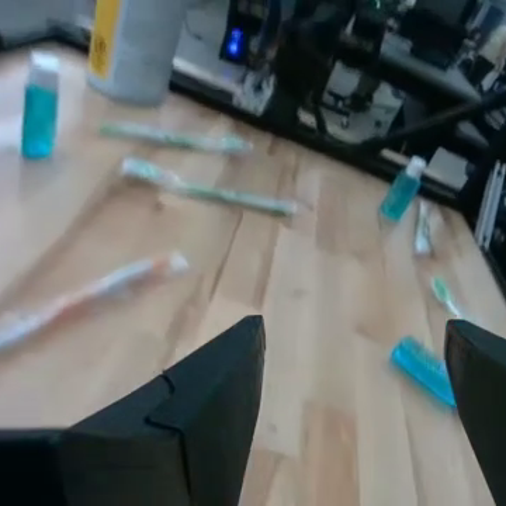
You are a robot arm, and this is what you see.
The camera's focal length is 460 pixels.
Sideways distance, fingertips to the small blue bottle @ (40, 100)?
Left: 10.0 inches
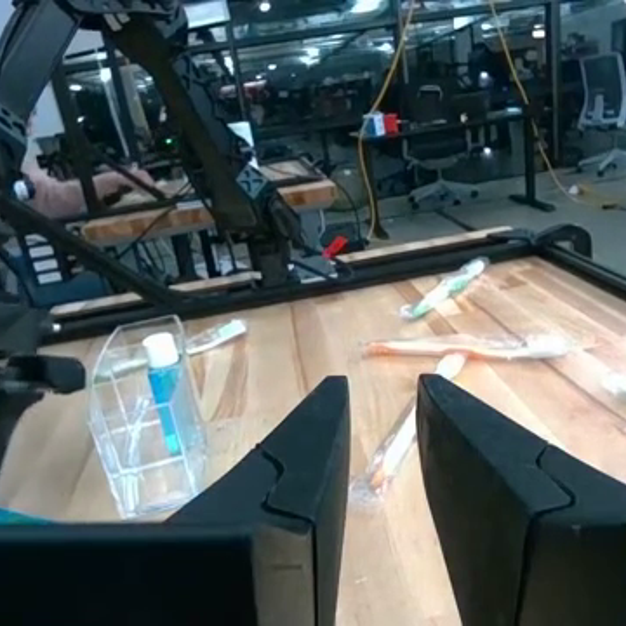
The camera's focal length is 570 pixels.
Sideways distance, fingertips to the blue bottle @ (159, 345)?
Left: 5.8 inches
